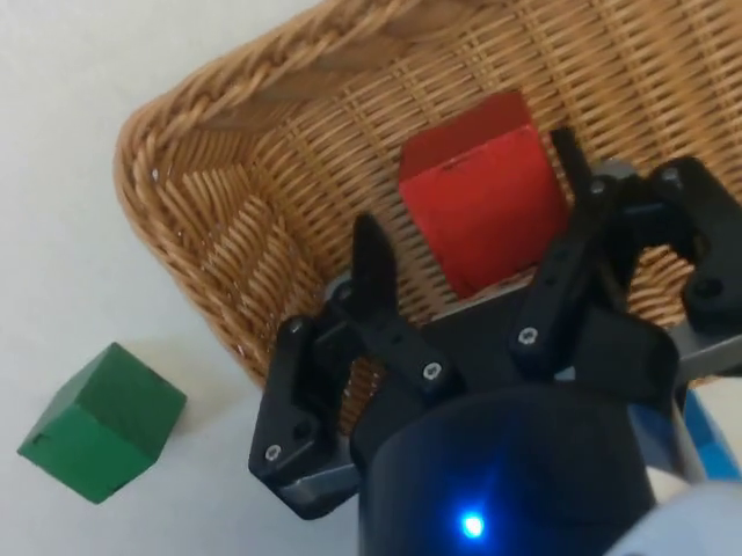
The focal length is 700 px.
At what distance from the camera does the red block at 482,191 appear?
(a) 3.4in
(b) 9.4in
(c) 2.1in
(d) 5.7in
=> b
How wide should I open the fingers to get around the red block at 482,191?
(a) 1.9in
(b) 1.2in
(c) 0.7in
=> a
